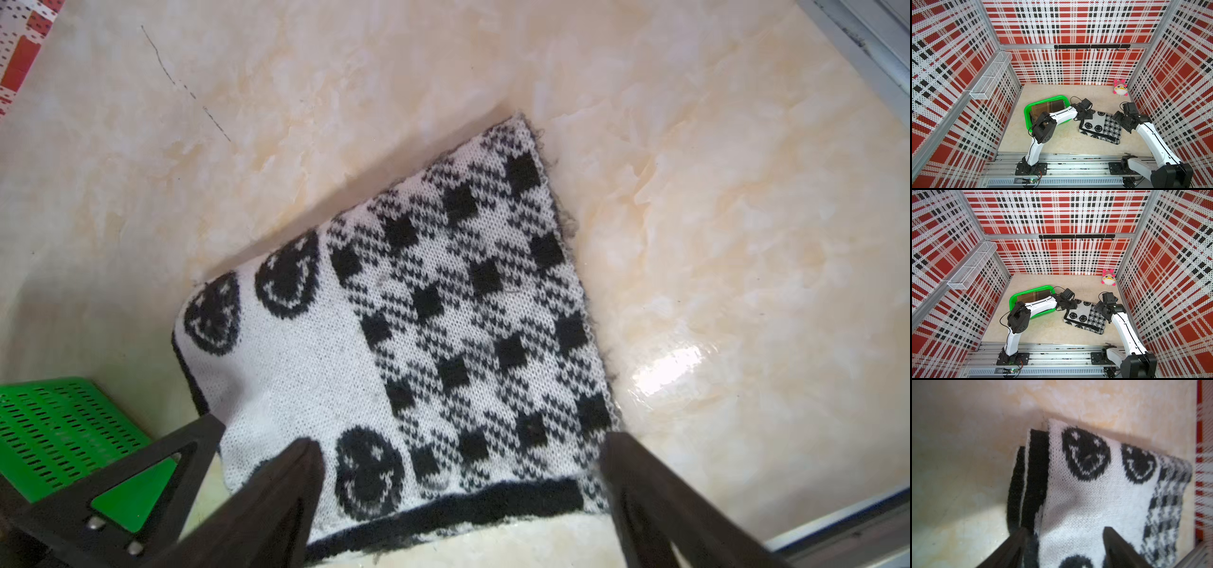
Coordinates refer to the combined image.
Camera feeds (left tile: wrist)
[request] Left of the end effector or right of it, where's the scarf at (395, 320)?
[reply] left
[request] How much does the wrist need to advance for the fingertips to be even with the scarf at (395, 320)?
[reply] 4.4 inches
